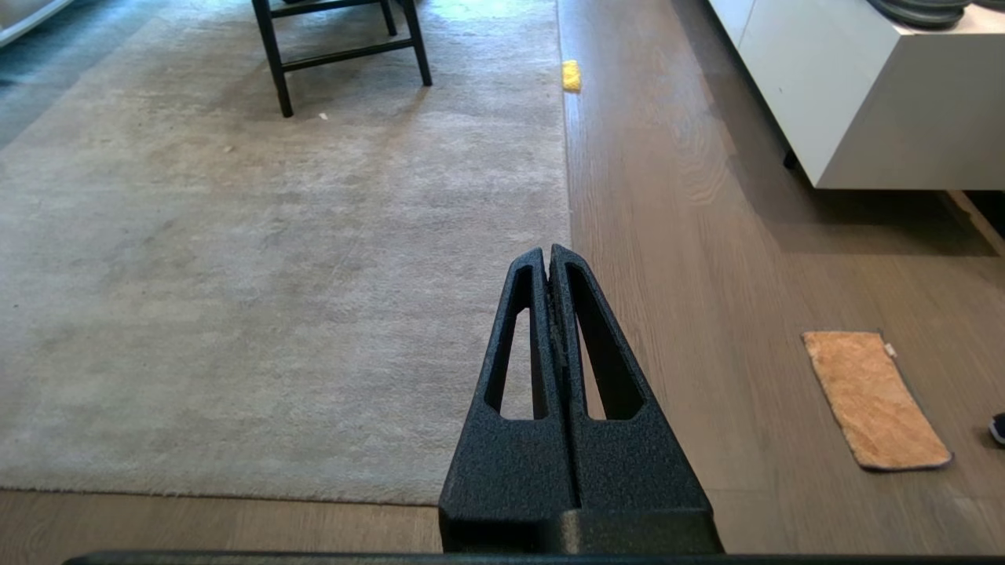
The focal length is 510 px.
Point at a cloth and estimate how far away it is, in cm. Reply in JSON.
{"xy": [874, 399], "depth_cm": 81.1}
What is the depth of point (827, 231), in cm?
106.4
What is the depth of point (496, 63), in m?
1.54
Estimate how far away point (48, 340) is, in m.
0.91
